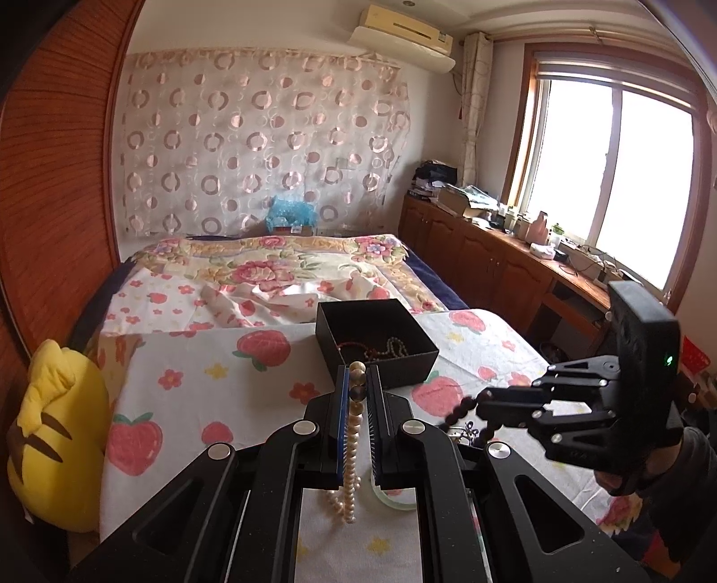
Operator: Farther one, the black open box at (377, 341) or the strawberry-print cloth at (202, 395)? Answer in a sentence.
Robot: Of the two, the black open box at (377, 341) and the strawberry-print cloth at (202, 395), the farther is the black open box.
Operator: the spot at (301, 99) vs the spot at (282, 445), which is further away
Answer in a sentence.
Robot: Depth comparison of the spot at (301, 99) and the spot at (282, 445): the farther is the spot at (301, 99).
Operator: So how far away from us is the spot at (481, 189) in this picture? Answer in a sentence.
Robot: The spot at (481, 189) has a depth from the camera of 1.94 m.
Operator: Which is farther away in this picture, the spot at (354, 222) or the spot at (172, 220)? Answer in a sentence.
Robot: Checking the spot at (354, 222) against the spot at (172, 220), the farther from the camera turns out to be the spot at (354, 222).
